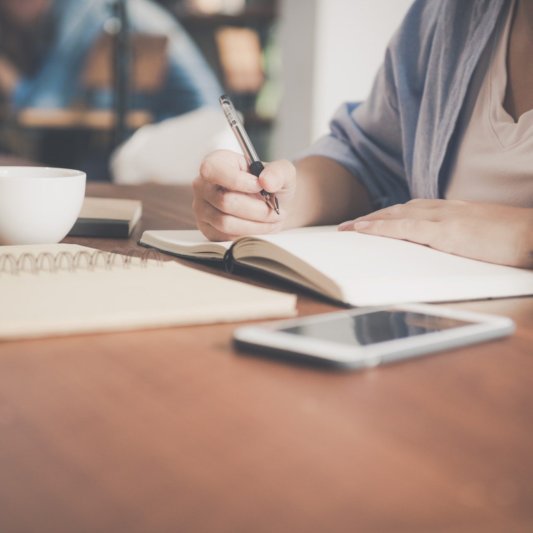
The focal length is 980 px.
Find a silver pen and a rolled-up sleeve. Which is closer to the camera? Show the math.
Silver pen: at (247, 147), depth ≈ 82.3 cm
Rolled-up sleeve: at (369, 143), depth ≈ 107.8 cm
Depths: 82.3 < 107.8
Closer: silver pen
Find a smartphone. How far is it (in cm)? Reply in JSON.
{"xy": [372, 333], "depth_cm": 55.5}
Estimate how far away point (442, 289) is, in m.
0.65
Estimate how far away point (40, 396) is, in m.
0.51
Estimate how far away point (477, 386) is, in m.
0.53
